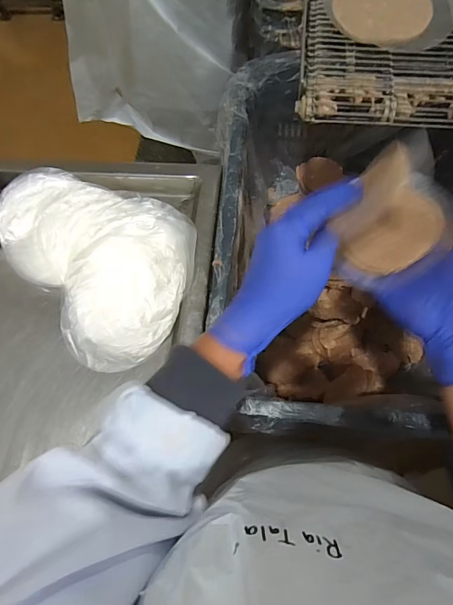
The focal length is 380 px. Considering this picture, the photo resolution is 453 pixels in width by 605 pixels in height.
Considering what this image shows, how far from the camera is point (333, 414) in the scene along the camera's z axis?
38.8 centimetres

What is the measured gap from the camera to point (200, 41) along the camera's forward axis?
675 millimetres

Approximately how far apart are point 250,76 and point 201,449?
0.513 metres

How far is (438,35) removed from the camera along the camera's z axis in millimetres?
307

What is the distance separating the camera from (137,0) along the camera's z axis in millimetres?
639

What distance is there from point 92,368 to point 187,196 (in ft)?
0.848

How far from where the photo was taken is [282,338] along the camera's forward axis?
64.3 centimetres

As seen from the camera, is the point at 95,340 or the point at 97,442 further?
the point at 95,340

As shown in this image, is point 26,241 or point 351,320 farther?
point 351,320

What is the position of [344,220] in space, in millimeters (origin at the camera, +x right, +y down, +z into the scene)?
(117, -82, 363)

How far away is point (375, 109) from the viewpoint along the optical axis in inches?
12.21

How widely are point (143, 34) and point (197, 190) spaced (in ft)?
1.350

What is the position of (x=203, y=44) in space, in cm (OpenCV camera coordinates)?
(-4.1, -48.0, 67.8)

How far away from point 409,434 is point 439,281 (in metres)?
0.167

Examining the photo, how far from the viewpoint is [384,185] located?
35.1cm

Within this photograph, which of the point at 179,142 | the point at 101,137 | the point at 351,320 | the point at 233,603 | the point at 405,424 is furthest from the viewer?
the point at 101,137

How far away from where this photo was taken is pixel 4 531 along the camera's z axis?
223mm

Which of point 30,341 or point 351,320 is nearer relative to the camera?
point 30,341

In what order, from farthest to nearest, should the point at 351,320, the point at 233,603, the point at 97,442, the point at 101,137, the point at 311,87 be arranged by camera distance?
the point at 101,137
the point at 351,320
the point at 311,87
the point at 97,442
the point at 233,603

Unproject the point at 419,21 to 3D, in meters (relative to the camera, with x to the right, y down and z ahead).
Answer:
(0.170, -0.246, 0.308)

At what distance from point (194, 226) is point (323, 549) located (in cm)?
37.6

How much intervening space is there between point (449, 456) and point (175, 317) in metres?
0.308

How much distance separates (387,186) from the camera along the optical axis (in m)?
0.350
